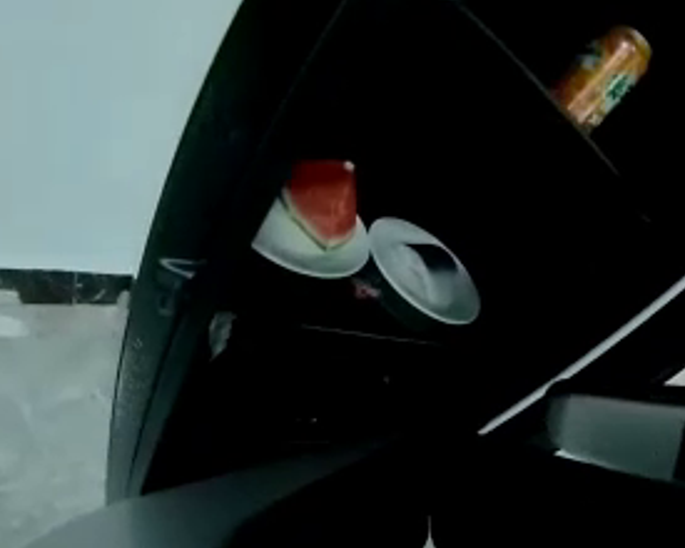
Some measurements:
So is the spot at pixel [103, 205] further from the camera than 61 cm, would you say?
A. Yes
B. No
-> B.
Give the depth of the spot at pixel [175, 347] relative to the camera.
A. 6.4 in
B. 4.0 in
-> A.
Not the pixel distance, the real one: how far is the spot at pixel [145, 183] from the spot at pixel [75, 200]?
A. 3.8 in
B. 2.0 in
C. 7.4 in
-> A.
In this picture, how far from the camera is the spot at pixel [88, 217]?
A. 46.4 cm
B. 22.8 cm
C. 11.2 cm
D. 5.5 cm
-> A.
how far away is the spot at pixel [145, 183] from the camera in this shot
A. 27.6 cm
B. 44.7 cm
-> B.
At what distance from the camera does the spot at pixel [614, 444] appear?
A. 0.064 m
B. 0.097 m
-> B.
